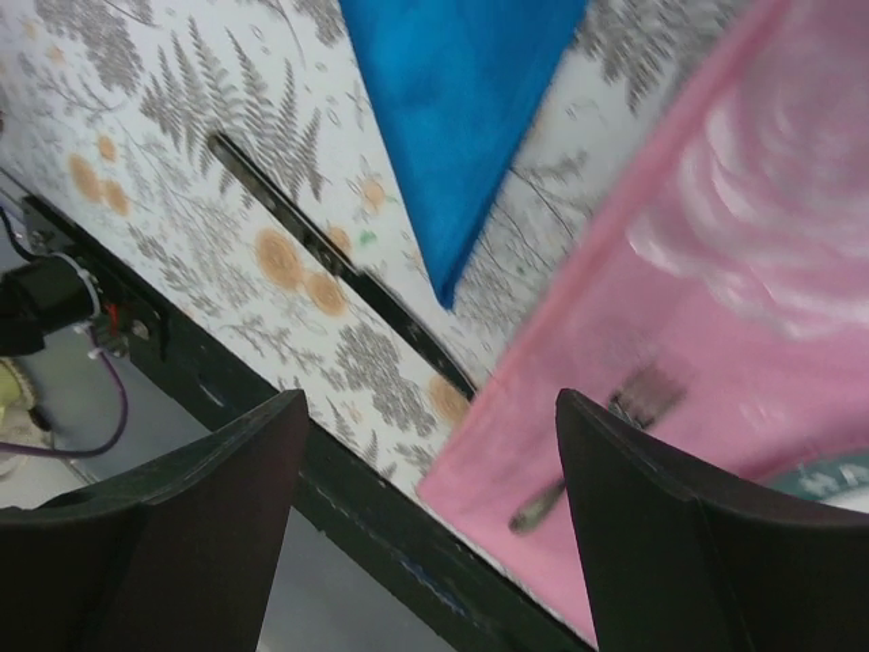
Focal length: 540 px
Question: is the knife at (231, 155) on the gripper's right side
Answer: no

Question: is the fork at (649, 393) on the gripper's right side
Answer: yes

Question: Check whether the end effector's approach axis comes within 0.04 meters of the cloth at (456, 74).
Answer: yes

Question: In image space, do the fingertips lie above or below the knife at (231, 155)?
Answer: In the photo, the fingertips are below the knife at (231, 155).

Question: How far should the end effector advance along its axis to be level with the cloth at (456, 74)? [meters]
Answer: In the gripper's forward direction, the gap from the tips to the cloth at (456, 74) measures 0.144 meters.

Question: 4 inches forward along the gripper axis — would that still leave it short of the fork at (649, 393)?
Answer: no

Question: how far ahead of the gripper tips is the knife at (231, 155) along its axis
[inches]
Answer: Along where the gripper points, the separation between its tips and the knife at (231, 155) is 7.8 inches.

